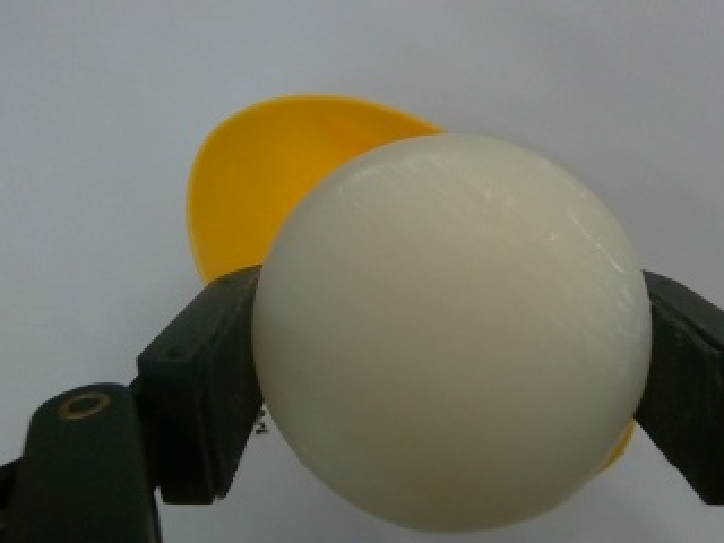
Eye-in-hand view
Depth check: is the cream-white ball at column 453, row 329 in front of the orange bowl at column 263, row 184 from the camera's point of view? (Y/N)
Y

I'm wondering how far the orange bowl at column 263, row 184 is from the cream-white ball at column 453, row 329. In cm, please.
8.8cm

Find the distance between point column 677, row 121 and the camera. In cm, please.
16.1cm

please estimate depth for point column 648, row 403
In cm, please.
8.0cm

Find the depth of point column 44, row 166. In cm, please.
21.9cm

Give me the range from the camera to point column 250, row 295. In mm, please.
88mm

